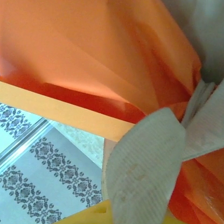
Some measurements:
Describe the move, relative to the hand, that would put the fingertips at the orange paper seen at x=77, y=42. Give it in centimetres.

left: 1.2 cm / up: 6.8 cm / forward: 0.2 cm

